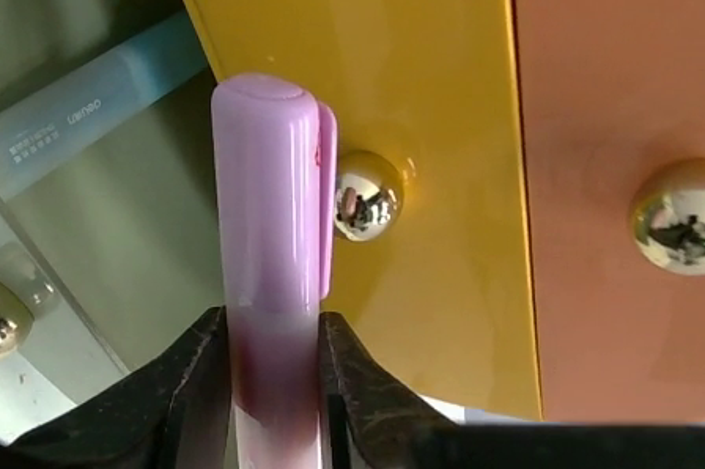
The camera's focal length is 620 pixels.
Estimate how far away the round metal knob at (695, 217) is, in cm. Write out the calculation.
Actual size ≈ 2.2 cm
Edge pixels: (689, 162), (702, 274)
Size in pixels = sqrt((702 - 689)^2 + (274 - 162)^2) = 113 px
Depth = focal length * actual size / size in pixels = 620 * 2.2 / 113 = 12.1 cm
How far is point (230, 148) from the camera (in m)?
0.105
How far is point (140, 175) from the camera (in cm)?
24.2
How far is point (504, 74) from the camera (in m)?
0.125
